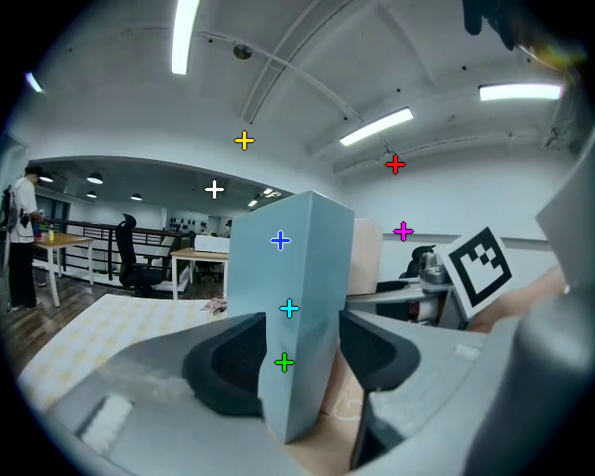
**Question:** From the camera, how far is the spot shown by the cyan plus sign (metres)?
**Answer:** Approx. 0.09 m.

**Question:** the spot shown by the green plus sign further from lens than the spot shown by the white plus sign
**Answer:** No.

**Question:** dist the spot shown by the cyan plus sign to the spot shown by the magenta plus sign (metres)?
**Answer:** Approx. 3.12 m.

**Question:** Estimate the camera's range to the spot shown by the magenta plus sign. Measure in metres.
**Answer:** Approx. 2.45 m.

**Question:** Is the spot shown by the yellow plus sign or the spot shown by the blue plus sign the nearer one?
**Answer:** The spot shown by the blue plus sign.

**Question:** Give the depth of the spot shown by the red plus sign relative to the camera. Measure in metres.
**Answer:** Approx. 2.56 m.

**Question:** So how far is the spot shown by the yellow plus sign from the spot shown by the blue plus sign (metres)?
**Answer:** Approx. 3.10 m.

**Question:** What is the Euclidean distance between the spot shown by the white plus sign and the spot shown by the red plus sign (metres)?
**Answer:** Approx. 6.22 m.

